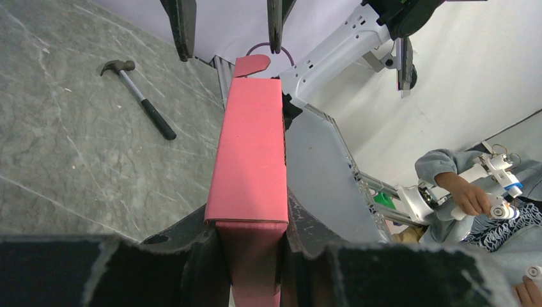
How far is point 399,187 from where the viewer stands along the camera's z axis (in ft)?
3.456

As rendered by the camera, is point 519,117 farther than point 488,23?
Yes

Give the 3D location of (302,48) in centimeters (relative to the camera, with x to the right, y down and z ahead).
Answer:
(9.4, -30.8, 79.8)

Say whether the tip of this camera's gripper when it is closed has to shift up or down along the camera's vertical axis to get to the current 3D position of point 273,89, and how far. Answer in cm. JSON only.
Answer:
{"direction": "up", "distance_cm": 4.8}

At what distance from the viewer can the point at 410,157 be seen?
2018 mm

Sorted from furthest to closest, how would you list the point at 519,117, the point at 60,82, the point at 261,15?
1. the point at 519,117
2. the point at 261,15
3. the point at 60,82

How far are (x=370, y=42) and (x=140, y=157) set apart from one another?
1.307 feet

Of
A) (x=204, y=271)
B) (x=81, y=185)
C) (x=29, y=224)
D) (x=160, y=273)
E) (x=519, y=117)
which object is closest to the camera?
(x=160, y=273)

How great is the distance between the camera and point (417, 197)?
3.317ft

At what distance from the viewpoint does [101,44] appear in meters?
0.483

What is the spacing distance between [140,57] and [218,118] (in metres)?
0.190

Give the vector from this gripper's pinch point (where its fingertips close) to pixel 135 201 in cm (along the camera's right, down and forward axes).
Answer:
(-16.9, 4.3, 20.7)

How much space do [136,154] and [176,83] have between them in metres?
0.222

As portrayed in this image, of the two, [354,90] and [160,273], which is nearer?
[160,273]

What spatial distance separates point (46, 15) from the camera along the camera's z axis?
439 millimetres

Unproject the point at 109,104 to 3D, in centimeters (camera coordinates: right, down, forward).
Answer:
(-24.6, -7.7, 41.9)

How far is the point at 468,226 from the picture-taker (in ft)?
3.037

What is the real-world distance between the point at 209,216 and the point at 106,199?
312mm

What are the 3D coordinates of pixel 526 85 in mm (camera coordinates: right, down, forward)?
(1541, -420, 1643)

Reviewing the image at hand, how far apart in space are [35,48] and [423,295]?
0.528 meters

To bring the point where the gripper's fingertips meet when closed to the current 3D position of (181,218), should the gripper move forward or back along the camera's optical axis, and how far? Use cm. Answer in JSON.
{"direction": "forward", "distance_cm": 23.8}

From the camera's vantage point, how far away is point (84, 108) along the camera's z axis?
0.386m

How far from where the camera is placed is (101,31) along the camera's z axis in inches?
19.85

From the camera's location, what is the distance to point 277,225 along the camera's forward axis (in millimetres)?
82

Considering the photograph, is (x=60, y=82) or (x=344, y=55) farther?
(x=344, y=55)

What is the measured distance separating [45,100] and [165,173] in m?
0.177

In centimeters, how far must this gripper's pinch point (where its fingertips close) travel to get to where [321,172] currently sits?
64.6
